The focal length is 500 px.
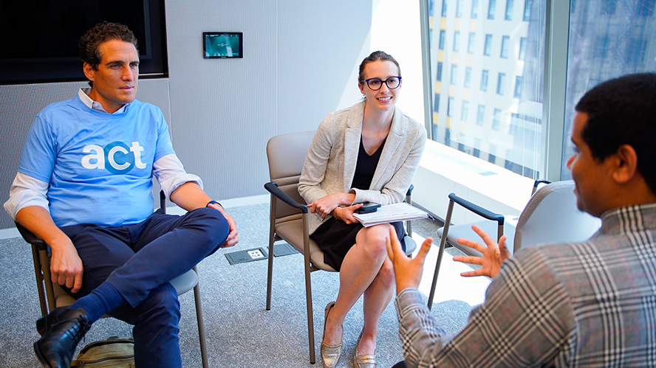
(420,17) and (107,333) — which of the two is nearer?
(107,333)

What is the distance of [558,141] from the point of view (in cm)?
334

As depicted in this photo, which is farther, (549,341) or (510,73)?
(510,73)

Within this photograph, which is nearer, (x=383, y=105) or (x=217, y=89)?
(x=383, y=105)

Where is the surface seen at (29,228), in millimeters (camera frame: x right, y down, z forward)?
(-1083, 163, 1819)

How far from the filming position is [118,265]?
5.83 feet

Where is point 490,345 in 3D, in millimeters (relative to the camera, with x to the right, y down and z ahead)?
(285, 283, 878)

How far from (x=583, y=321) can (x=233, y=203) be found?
11.3 feet

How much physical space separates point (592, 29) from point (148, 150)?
8.54ft

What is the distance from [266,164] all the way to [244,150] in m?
0.22

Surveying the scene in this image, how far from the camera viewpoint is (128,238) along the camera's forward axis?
203cm

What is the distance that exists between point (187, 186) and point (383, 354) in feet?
3.86

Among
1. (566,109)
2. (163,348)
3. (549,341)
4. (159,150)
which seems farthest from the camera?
(566,109)

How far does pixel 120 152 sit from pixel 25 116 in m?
1.59

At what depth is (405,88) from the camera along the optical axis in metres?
4.82

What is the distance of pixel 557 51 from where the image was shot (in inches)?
124

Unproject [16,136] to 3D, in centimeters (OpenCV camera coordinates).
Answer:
(-201, -31, 325)

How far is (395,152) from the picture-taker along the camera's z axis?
7.99ft

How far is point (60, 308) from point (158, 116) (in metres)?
1.01

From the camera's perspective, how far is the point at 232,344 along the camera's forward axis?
2.34 m

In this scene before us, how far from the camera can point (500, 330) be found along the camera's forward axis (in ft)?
2.82

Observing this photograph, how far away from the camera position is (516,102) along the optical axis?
3.69 meters

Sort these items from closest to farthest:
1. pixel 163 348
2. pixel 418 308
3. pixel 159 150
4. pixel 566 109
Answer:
pixel 418 308 < pixel 163 348 < pixel 159 150 < pixel 566 109
